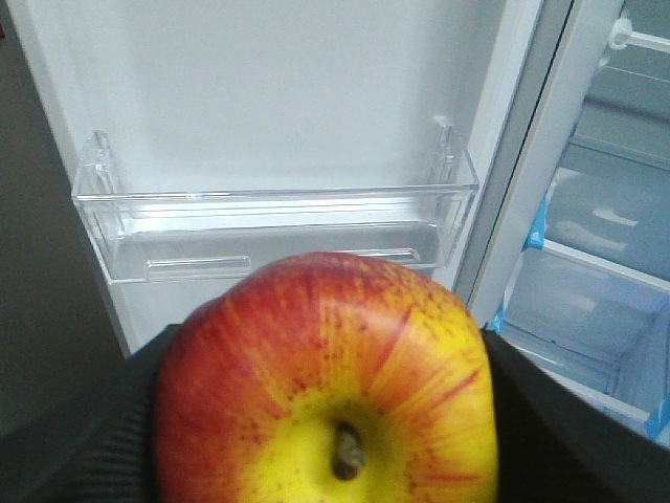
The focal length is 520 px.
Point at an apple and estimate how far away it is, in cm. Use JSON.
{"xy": [328, 367], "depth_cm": 8.4}
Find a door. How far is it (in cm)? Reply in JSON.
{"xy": [263, 95], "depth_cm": 39.2}
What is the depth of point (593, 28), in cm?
40.8
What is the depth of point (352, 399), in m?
0.09
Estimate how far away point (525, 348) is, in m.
1.17
